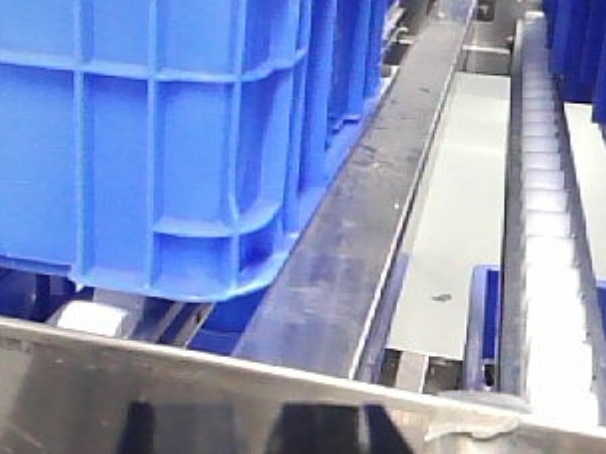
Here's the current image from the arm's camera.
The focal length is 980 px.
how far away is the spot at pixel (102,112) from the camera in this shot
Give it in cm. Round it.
That's 34 cm.
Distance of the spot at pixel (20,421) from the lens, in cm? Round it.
Approximately 31 cm.
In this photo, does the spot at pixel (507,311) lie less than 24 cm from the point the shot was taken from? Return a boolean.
false
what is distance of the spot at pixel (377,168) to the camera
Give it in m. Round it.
Around 0.48 m.
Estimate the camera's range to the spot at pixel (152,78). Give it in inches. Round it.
13 in.
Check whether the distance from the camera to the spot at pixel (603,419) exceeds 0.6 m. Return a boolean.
false
